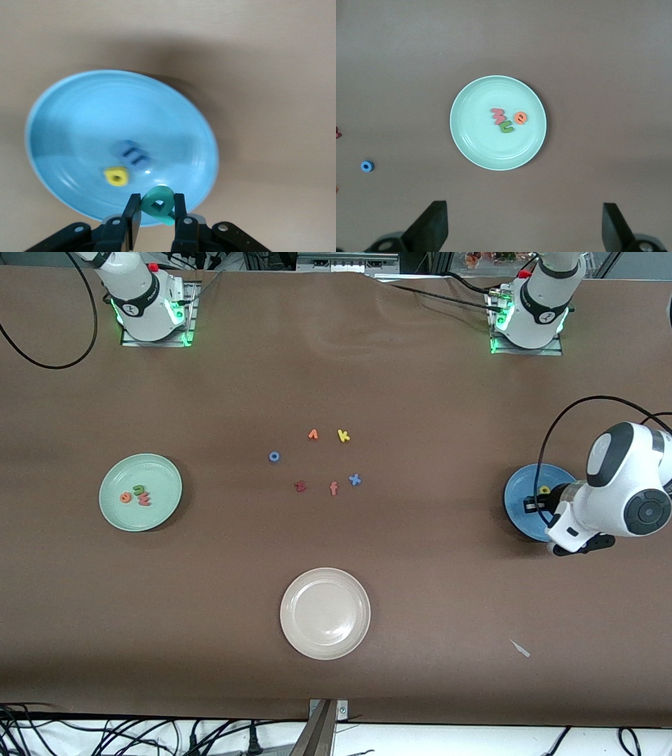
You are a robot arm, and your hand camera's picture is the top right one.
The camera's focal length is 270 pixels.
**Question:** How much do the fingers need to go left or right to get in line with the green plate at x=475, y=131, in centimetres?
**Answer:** 13.3 to the left

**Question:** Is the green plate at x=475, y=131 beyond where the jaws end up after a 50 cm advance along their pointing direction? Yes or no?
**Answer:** no

